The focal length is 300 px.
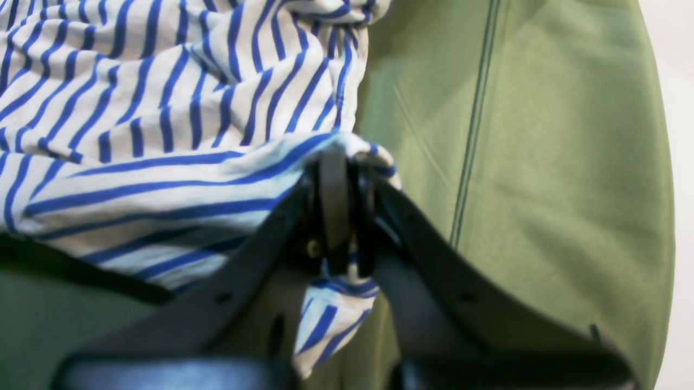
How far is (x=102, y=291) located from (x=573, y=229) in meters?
0.317

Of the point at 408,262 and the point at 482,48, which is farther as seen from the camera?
the point at 482,48

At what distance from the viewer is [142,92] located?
20.3cm

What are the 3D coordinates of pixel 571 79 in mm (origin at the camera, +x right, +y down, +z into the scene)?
(195, -101, 256)

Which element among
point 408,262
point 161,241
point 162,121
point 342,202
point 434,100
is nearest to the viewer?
point 408,262

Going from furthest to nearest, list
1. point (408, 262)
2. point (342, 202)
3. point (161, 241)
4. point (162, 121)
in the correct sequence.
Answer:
1. point (162, 121)
2. point (161, 241)
3. point (342, 202)
4. point (408, 262)

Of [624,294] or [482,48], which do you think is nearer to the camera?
[624,294]

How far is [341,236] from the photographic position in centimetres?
9.8

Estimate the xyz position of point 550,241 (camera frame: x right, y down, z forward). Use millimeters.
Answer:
(146, 33, 213)

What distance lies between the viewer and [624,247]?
213mm

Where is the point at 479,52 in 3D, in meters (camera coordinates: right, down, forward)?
(0.114, -0.124, 0.257)

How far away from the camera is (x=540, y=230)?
0.215 m

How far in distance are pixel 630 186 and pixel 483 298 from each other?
0.256m

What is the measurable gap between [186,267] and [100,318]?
0.237 ft

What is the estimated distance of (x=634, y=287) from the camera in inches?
8.10

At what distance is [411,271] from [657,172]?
277 millimetres

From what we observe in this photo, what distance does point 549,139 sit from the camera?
23.8 cm

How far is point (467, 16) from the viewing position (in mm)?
268

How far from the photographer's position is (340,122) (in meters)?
0.219

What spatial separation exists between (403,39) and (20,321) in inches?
12.76

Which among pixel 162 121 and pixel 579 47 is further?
pixel 579 47

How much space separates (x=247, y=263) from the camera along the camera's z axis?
0.068m

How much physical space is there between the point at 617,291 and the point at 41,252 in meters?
0.379
